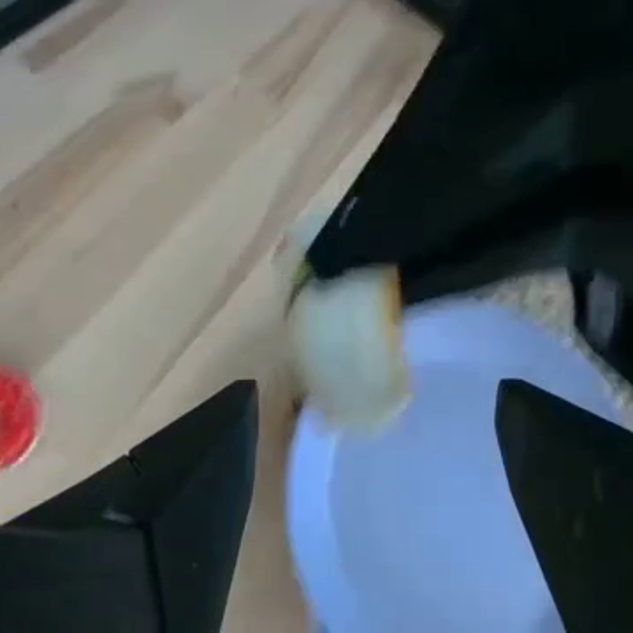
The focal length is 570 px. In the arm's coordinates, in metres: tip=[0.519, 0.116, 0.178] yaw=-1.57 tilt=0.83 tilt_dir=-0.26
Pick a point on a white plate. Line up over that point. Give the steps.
White plate: pixel (407, 535)
Where the gripper would land: (376, 421)
Error right in the image: about 0.073 m
Error up in the image: about -0.010 m
Image right, in the arm's axes = (cos(yaw), sin(yaw)) = (cos(-1.57), sin(-1.57)) = (0.001, -1.000)
Image up, in the arm's axes = (-sin(yaw), cos(yaw)) = (1.000, 0.001)
Move = error right * image right + error up * image up = 0.073 * (0.001, -1.000) + (-0.010) * (1.000, 0.001) = (-0.010, -0.073) m
Goal = tip + move = (0.519, 0.116) + (-0.010, -0.073) = (0.509, 0.043) m
Distance to move = sqrt((-0.010)^2 + (-0.073)^2) = 0.074 m
Lined up before the move (within 0.02 m)? 0.074 >= 0.02, so no
